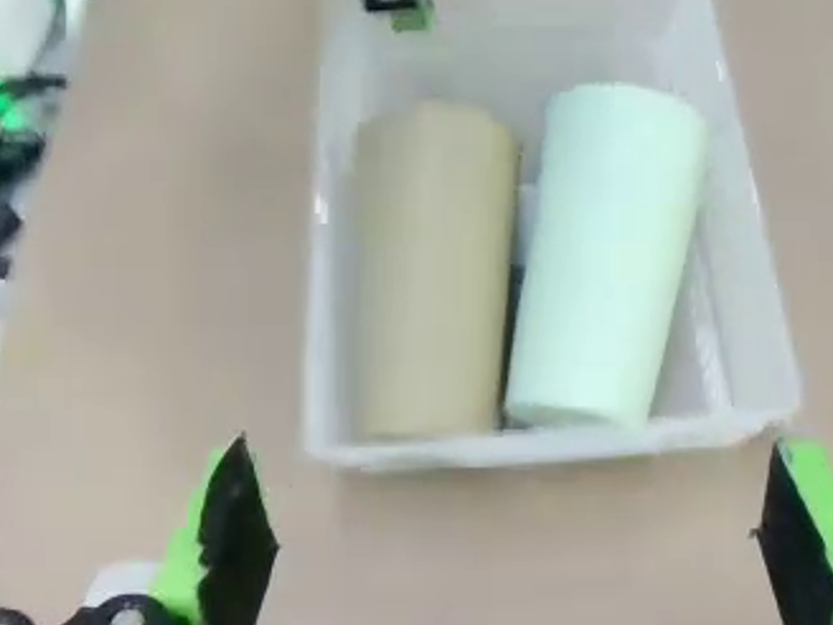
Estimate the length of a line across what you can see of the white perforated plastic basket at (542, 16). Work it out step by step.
Real size ≈ 20.9 cm
Edges: (313, 209), (758, 195)
Size in pixels = √((758 − 313)² + (209 − 195)²) = 445 px
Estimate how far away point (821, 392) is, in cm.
45.5
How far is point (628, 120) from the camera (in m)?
0.42
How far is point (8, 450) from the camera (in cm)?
43.5
